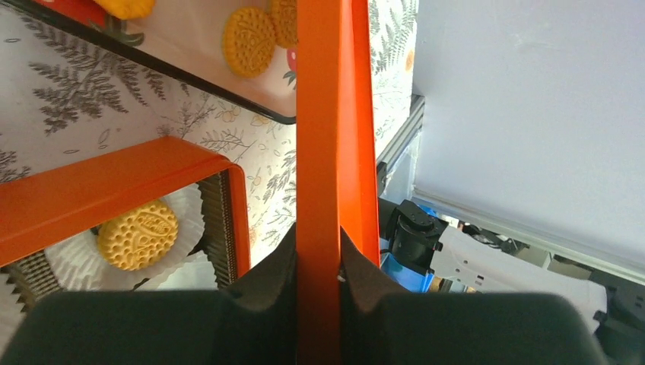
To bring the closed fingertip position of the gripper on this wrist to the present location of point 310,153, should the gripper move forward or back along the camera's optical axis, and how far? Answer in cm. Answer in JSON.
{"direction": "back", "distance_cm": 5.3}

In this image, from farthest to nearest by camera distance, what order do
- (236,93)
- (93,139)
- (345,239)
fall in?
(236,93) → (93,139) → (345,239)

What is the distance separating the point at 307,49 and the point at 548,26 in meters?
0.594

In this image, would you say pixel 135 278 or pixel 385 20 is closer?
pixel 135 278

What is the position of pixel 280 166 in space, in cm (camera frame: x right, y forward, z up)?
(-4.6, 34.0, 2.1)

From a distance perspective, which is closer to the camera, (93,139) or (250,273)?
(250,273)

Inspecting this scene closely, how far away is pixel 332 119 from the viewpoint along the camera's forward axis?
95 mm

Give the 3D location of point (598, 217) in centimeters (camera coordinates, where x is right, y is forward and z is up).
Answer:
(57.7, 67.9, -6.5)

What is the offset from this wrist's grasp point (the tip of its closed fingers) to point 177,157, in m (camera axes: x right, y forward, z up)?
(-0.082, 0.038, 0.035)

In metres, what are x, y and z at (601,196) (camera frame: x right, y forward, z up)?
(0.556, 0.649, -0.021)

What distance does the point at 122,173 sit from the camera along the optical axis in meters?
0.166

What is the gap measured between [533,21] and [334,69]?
588 mm

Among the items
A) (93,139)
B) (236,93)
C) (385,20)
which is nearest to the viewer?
(93,139)

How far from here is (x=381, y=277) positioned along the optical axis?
0.085 meters

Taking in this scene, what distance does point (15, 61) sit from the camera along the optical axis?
14.2cm

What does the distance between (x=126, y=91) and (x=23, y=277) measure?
10.7 cm

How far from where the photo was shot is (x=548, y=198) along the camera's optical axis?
71.3 centimetres

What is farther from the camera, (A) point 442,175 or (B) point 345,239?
(A) point 442,175

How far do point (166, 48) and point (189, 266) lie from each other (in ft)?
0.484

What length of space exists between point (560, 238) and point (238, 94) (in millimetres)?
823

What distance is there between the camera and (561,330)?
31 mm

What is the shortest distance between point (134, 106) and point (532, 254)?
87.3 centimetres

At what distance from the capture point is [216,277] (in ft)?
0.854

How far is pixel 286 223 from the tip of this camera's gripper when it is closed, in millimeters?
241

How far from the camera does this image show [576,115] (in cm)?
57.6

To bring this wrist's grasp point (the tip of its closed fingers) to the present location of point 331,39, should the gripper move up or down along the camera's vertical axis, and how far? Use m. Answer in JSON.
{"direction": "up", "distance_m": 0.061}

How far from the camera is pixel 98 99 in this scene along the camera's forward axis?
17.4cm
